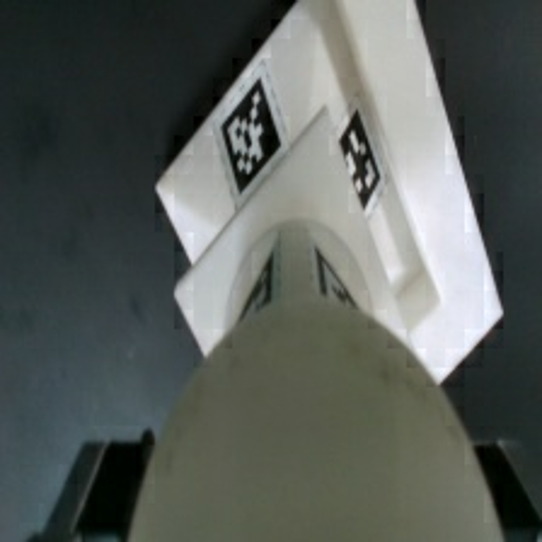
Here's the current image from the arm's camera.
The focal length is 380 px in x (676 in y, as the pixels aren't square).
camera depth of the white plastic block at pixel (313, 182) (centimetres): 11.1
